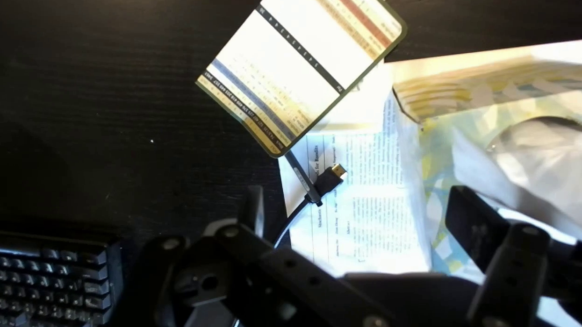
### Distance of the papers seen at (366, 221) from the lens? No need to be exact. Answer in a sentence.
Along the camera's viewing axis, the papers seen at (366, 221) is 35 centimetres out.

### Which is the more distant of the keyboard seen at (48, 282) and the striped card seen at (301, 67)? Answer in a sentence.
Measured from the camera, the farther of the keyboard seen at (48, 282) and the striped card seen at (301, 67) is the keyboard.

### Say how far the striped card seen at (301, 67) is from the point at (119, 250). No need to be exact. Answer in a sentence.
The distance from the striped card seen at (301, 67) to the point at (119, 250) is 31 centimetres.

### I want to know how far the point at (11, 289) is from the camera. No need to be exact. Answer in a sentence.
Relative to the camera, the point at (11, 289) sits at a depth of 42 centimetres.

